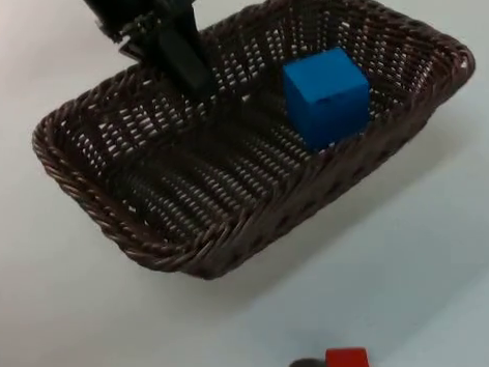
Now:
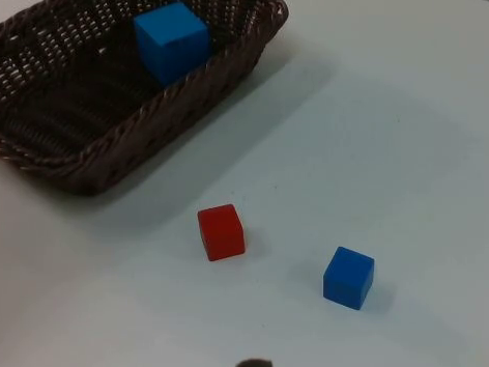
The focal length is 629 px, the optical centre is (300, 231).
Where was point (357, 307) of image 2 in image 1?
out of view
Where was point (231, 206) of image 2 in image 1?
[363, 351]
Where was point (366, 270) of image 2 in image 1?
out of view
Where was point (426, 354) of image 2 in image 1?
out of view
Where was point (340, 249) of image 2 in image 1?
out of view
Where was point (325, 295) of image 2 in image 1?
out of view
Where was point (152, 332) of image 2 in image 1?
out of view
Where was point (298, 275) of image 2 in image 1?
out of view
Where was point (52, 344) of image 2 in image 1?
out of view
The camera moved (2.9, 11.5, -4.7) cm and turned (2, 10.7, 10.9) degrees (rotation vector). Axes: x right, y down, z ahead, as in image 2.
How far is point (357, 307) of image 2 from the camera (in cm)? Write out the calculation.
Match in image 1: out of view, so can't triangulate
Estimated depth: about 45.0 cm
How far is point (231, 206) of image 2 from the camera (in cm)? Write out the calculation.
Match in image 1: (363, 351)
Lens distortion: small
Corrected for the turn = (363, 351) rotated by (-2, -10.7, -10.9) degrees = (270, 370)
Shift in y = 370 - 206 = 164 px
Pixels from centre = 370 - 231 = 139 px
Depth = (focal length * move down - pixels from centre * move ahead) / shift = (629 * 11.5 - 139 * (-4.7)) / 164 = (7233.5 - (-653.3)) / 164 = 7886.8 / 164 = 48.1 cm
